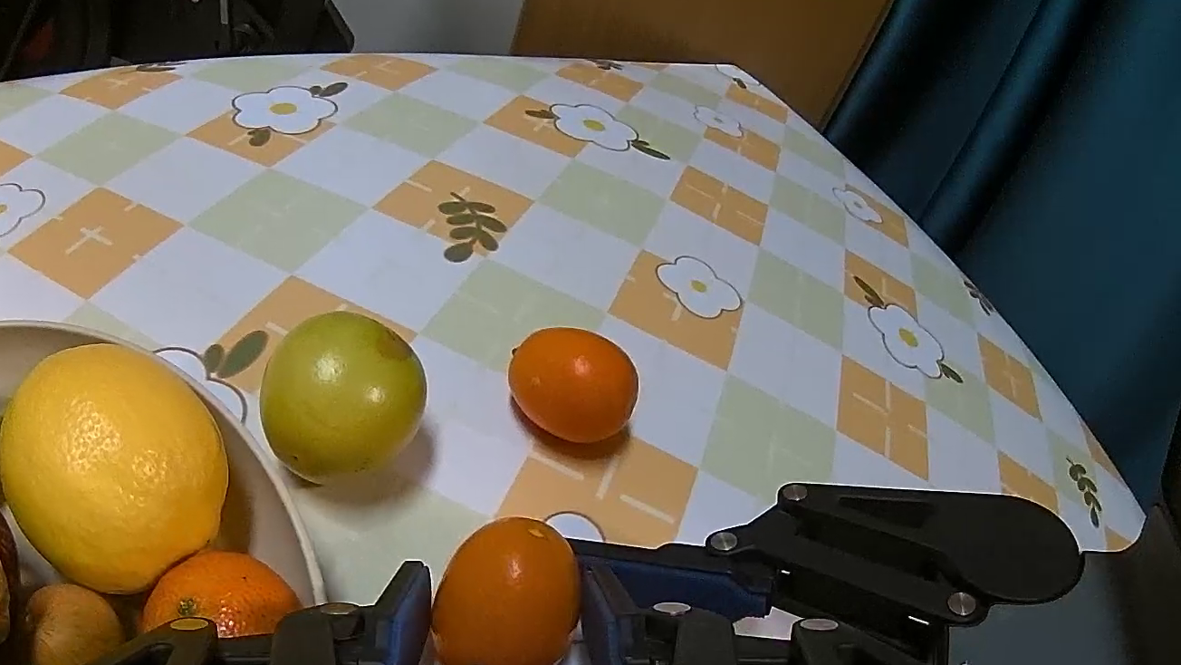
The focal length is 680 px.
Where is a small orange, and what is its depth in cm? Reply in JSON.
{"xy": [572, 380], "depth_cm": 20.4}
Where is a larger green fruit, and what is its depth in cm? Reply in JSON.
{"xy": [341, 397], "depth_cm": 16.7}
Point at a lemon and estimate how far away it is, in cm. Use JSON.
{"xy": [110, 454], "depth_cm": 12.5}
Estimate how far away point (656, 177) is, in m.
0.357
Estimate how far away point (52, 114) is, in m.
0.276
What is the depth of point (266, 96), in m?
0.323
